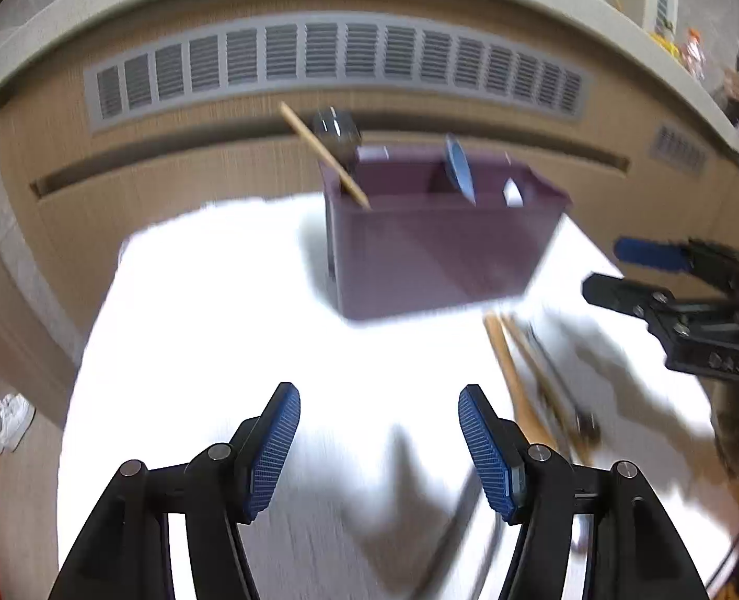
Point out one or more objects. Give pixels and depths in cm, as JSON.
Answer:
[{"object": "white cloth", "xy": [209, 326], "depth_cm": 23.3}, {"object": "white spoon", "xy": [511, 192], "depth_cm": 26.0}, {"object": "blue spoon", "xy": [459, 169], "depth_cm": 22.8}, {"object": "purple utensil holder", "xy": [439, 253], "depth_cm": 20.7}, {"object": "wooden chopstick", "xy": [323, 156], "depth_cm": 21.1}, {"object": "metal spoon", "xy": [335, 130], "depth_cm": 21.2}]

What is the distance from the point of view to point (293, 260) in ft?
0.956

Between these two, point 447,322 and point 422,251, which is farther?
point 447,322

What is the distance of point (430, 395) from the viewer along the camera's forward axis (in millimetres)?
208

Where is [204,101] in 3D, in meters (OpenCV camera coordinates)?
(-0.162, -0.193, 0.239)

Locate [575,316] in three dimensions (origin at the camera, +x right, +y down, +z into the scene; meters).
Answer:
(0.200, 0.015, 0.267)

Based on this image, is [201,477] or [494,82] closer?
[201,477]

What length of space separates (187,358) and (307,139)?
18.2 cm

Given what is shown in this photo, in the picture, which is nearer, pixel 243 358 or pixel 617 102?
pixel 243 358

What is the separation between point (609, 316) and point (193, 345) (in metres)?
0.390

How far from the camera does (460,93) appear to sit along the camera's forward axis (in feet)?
0.927

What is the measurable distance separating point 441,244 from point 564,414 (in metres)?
0.152

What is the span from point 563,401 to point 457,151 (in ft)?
0.682

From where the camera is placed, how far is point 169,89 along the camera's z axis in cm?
21.8

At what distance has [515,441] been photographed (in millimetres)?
78

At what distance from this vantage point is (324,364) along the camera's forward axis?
0.721ft

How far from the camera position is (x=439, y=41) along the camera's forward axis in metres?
0.238

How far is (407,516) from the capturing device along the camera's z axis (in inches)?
5.91
